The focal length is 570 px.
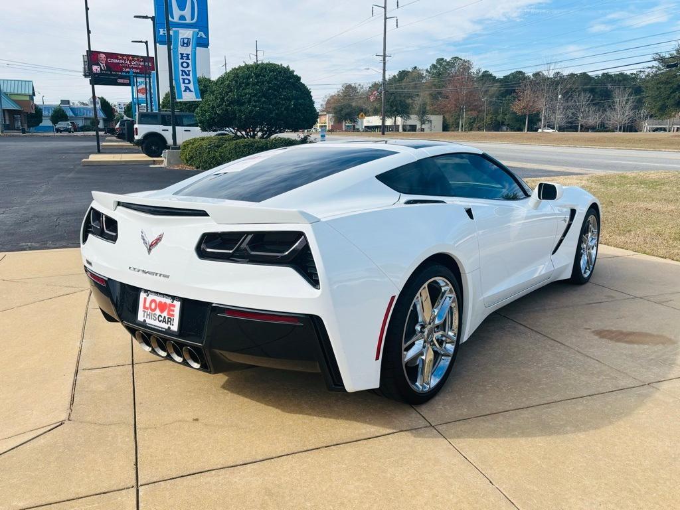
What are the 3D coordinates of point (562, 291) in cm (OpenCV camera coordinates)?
(205, 33, 520)

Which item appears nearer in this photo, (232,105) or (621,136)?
(232,105)

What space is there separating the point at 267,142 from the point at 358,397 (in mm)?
15186

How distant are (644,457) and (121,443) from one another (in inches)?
96.7

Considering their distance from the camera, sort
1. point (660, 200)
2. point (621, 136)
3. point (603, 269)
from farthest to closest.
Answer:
1. point (621, 136)
2. point (660, 200)
3. point (603, 269)

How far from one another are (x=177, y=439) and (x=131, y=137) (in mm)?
34980

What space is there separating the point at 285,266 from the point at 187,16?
21691 millimetres

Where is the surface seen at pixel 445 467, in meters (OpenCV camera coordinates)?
(0.47, 0.95, 2.54)

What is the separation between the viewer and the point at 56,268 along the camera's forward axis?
596 cm

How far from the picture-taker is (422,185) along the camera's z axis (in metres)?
3.45

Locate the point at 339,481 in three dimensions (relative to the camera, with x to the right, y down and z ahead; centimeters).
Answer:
(0, 97, 243)

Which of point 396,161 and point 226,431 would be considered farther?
point 396,161

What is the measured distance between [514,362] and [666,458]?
3.70 ft

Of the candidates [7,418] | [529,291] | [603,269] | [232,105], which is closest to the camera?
[7,418]

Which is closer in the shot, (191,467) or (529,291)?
(191,467)

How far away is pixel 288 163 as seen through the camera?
370 centimetres

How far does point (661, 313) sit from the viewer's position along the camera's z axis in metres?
4.57

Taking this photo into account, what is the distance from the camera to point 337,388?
2.65 metres

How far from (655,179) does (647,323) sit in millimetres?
10401

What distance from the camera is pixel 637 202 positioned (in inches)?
409

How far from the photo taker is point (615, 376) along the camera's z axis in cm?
344

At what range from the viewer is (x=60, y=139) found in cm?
5594

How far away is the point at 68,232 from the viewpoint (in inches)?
318
